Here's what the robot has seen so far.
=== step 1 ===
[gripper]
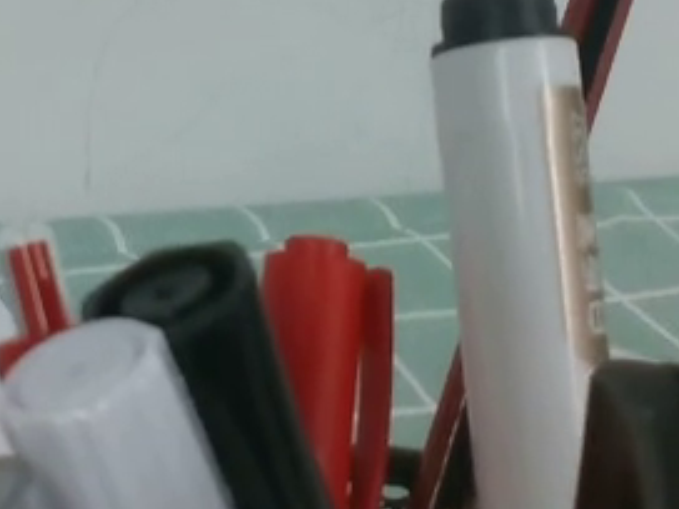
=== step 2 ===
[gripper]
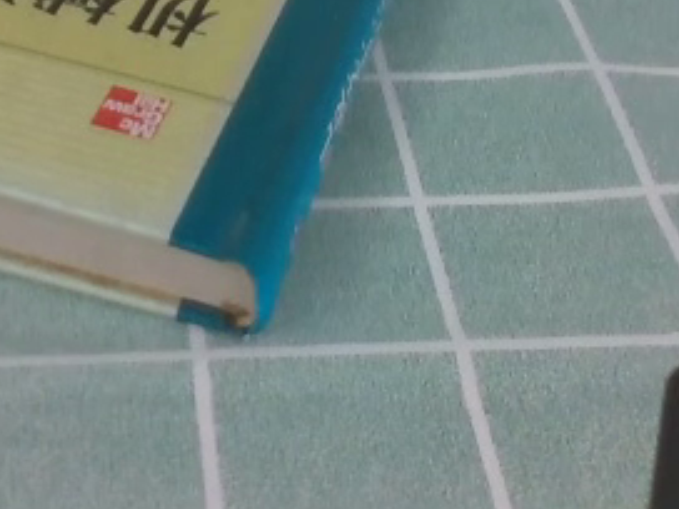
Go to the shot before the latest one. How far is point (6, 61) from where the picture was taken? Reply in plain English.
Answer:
Point (6, 61) sits about 40.4 centimetres away.
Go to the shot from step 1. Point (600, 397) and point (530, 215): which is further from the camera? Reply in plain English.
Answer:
I think point (530, 215).
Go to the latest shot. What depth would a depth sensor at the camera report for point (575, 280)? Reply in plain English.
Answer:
Point (575, 280) sits about 29.0 centimetres away.
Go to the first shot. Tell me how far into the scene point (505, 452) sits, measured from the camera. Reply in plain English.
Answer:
Approximately 16.4 centimetres.
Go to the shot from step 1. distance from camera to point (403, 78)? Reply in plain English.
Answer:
47.9 centimetres.
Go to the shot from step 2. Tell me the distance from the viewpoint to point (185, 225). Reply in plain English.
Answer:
Point (185, 225) sits about 26.2 centimetres away.
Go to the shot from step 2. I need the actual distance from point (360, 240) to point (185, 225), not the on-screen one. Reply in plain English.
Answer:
The distance is about 4.3 centimetres.
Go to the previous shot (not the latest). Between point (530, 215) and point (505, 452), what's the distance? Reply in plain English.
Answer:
Straight line: 2.5 centimetres.
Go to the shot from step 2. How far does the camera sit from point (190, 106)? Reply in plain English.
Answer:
28.4 centimetres or so.
